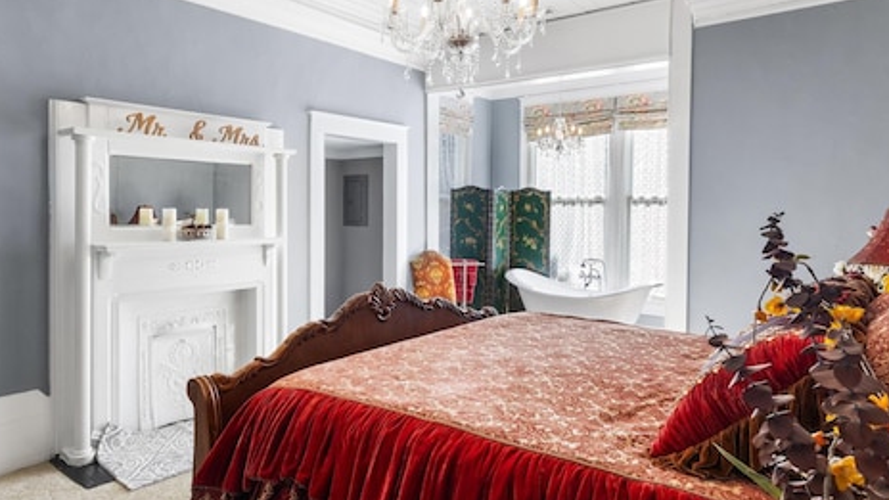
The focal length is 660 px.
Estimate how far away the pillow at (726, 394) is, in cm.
143.4
